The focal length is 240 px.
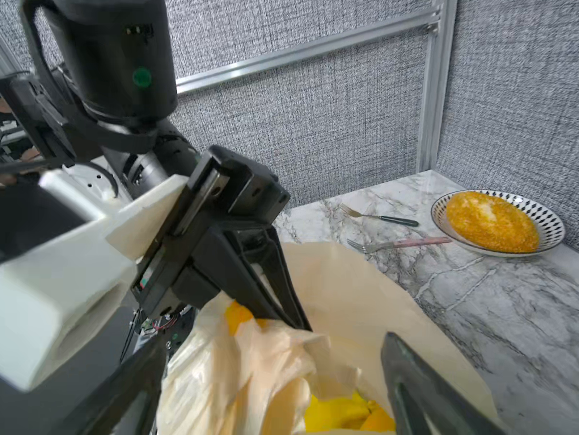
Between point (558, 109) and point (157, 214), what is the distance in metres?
0.698

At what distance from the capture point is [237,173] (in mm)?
140

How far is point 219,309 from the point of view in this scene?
122mm

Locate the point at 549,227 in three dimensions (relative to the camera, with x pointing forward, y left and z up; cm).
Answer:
(50.2, -50.1, -1.8)

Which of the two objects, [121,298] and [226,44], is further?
[226,44]

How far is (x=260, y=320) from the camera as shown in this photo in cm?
12.4

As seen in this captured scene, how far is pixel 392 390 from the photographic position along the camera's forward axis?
0.090 m

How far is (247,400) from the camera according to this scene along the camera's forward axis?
0.096 meters

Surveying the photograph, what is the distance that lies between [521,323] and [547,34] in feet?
1.576

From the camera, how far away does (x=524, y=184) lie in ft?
1.891

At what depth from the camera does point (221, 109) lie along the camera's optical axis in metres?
0.672

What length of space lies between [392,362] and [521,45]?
2.310ft

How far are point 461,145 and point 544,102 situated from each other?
0.223 metres

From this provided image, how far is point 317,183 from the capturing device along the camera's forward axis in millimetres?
842

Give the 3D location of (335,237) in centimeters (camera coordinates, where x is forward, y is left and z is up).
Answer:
(65.1, -11.8, -4.7)

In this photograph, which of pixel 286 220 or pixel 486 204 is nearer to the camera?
pixel 486 204

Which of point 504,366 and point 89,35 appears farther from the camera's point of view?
point 504,366

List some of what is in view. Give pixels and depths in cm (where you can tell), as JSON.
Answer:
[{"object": "banana", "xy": [345, 413]}, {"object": "pink-handled fork", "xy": [402, 245], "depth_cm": 58.2}]
